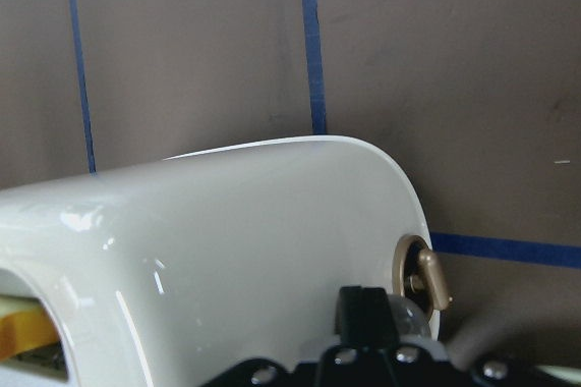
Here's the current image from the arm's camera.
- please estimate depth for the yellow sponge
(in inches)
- 6.1 in
